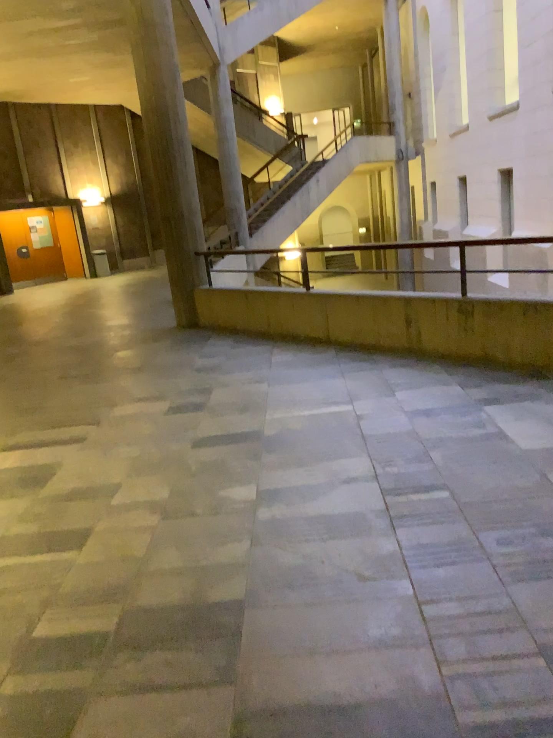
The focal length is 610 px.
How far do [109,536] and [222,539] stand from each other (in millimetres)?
540

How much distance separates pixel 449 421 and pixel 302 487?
1116 millimetres

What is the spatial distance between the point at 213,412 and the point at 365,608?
7.93ft

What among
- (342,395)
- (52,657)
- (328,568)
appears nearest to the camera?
(52,657)

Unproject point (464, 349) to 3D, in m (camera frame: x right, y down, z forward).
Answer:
(1.49, -0.10, 4.84)

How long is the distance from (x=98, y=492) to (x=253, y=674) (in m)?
1.67

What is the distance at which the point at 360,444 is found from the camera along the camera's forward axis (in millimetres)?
3463

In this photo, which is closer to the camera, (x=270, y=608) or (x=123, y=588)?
(x=270, y=608)

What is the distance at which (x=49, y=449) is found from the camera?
3.98 meters

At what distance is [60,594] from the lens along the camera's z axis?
7.82 ft

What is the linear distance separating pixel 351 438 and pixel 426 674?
6.07 feet

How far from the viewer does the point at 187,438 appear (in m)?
3.89

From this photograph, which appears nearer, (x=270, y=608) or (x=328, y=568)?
(x=270, y=608)

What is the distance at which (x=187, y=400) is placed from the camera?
4660 millimetres

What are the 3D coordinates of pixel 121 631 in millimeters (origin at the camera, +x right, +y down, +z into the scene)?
(-533, 934, 2111)

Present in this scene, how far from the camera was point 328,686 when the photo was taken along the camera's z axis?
1771 mm

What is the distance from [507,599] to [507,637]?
7.3 inches

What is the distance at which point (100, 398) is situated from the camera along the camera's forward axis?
500 cm

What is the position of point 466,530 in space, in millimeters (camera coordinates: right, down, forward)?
(776, 687, 2475)

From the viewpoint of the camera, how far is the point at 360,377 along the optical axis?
4652 mm

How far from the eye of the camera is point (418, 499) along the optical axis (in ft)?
9.12

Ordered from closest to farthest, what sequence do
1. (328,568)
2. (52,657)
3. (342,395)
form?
(52,657), (328,568), (342,395)
